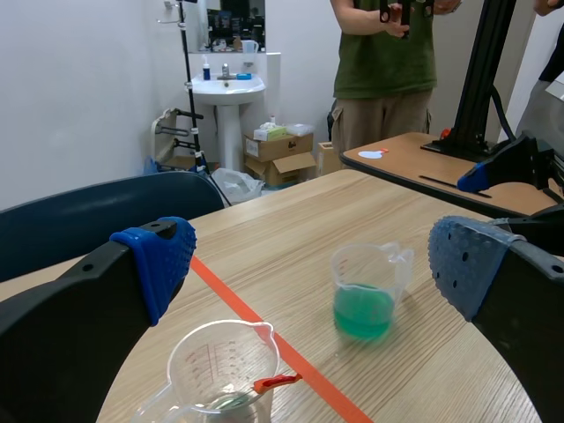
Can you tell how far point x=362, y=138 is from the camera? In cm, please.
143 cm

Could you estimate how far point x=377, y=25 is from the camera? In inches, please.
44 in

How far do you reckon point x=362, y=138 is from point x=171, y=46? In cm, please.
174 cm

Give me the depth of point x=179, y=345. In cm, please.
30 cm

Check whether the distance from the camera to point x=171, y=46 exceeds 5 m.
no

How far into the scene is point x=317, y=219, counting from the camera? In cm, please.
69 cm

